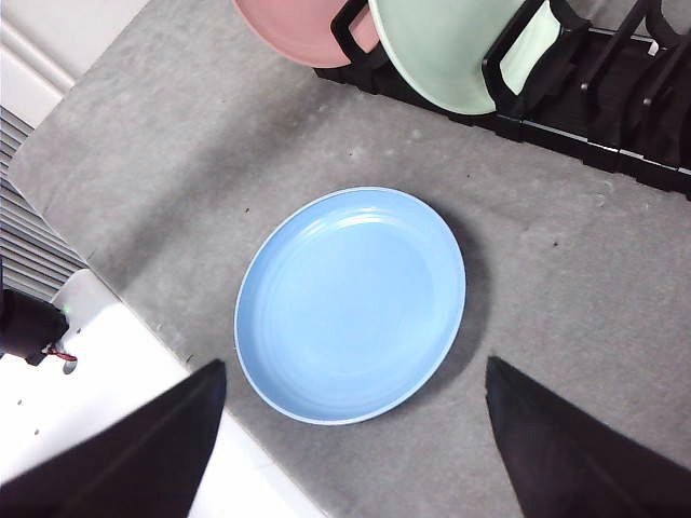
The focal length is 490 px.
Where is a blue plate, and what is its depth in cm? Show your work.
Position in the image: (352, 301)
Edges: (259, 396), (440, 216)
Span in the image = √((440 - 259)² + (396 - 216)²) = 255 px
True span ≈ 19.7 cm
Distance = focal length · true span / span in the image = 490 · 19.7 / 255 = 37.9 cm
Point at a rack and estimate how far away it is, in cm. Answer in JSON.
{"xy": [604, 107], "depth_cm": 36.0}
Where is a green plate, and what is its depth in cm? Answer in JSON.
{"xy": [454, 50], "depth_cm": 39.4}
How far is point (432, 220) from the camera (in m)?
0.39
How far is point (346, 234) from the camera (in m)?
0.43
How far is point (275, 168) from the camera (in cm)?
51.5
